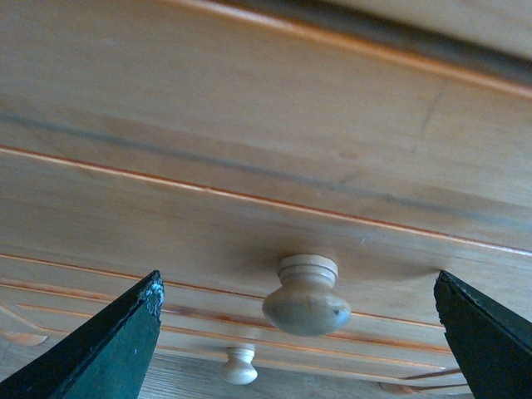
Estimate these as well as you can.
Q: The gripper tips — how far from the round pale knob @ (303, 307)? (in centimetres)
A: roughly 1.4 centimetres
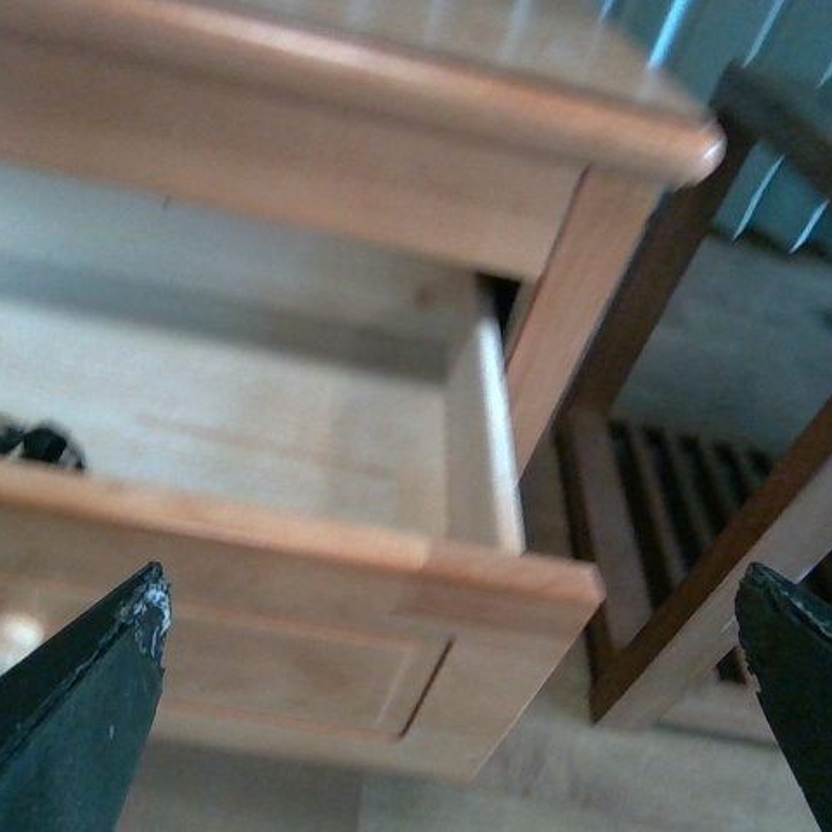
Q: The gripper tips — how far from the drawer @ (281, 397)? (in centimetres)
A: roughly 31.7 centimetres
